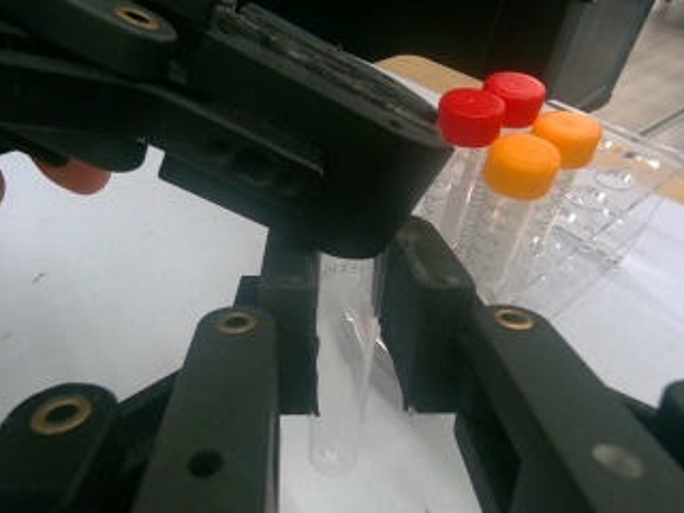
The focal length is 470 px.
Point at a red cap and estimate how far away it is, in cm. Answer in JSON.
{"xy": [473, 107], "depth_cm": 14.5}
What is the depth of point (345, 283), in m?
0.089
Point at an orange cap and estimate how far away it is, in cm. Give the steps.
Location: (522, 157)
Endpoints: (488, 155), (555, 177)
Size in the image = sqrt((555 - 488)**2 + (177 - 155)**2) = 71 px
Actual size ~ 2.0 cm
Distance = focal length * actual size / size in the image = 470 * 2.0 / 71 = 13.2 cm
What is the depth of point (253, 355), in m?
0.065
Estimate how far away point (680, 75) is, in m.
2.188
